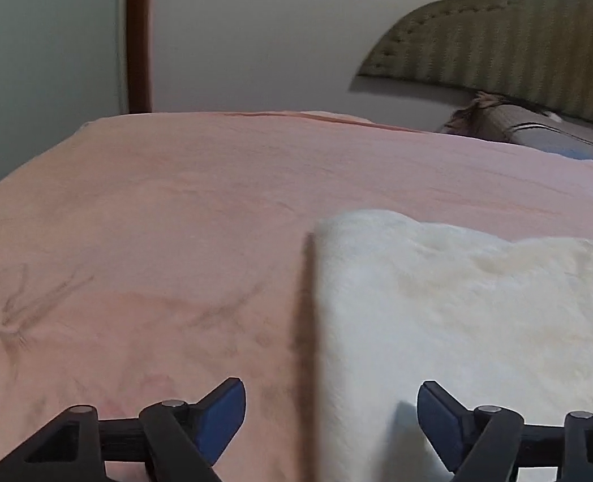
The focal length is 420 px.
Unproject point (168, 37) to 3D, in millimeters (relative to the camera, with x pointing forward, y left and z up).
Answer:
(1294, 454, 711)

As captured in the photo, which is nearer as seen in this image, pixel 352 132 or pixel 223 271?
pixel 223 271

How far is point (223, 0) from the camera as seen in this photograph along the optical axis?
3.990 ft

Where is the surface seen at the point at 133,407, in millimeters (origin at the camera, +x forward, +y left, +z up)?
(185, 82, -79)

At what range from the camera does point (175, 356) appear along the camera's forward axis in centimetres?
21.6

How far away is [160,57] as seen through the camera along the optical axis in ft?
4.377

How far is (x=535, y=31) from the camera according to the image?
42.74 inches

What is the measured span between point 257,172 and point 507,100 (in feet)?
3.595

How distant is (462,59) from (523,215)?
1.011 m

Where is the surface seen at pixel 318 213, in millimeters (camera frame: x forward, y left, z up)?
(360, -19, 23)

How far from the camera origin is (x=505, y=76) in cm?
118.1

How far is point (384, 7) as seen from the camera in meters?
1.170

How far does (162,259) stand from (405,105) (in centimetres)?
121.2

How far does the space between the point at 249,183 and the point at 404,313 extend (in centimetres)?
23.6

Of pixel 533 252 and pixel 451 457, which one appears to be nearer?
pixel 451 457

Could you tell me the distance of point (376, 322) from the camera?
0.651 ft

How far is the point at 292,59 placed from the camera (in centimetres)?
129.4

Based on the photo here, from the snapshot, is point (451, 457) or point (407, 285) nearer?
point (451, 457)

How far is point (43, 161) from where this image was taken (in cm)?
43.9

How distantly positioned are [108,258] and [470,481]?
27.9 centimetres

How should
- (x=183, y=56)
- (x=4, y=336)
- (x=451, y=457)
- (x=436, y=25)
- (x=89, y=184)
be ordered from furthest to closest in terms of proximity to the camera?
(x=183, y=56), (x=436, y=25), (x=89, y=184), (x=4, y=336), (x=451, y=457)

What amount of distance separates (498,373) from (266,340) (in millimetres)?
125

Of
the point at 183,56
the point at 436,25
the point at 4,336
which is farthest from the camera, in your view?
the point at 183,56
